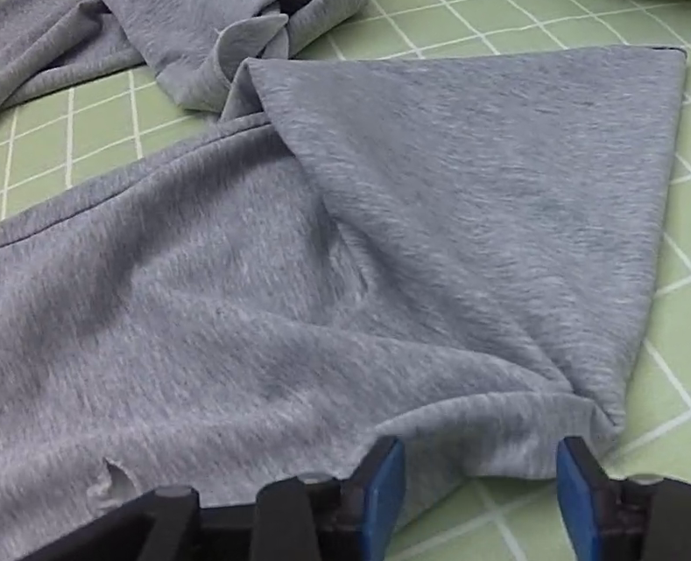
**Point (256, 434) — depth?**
7.9 inches

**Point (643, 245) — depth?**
9.1 inches

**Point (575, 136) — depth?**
11.0 inches

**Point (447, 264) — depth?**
8.1 inches

